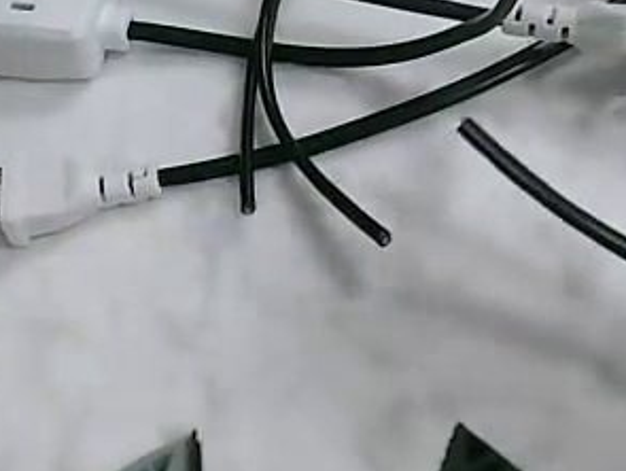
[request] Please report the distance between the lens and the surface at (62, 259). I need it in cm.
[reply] 22.8 centimeters
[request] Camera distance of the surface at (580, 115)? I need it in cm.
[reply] 22.8 centimeters
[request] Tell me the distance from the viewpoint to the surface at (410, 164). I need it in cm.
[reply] 22.8 centimeters
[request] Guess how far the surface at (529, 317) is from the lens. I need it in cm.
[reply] 20.3 centimeters
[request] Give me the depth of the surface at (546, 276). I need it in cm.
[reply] 20.7 centimeters
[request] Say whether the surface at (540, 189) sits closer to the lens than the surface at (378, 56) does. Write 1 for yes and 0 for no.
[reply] 1
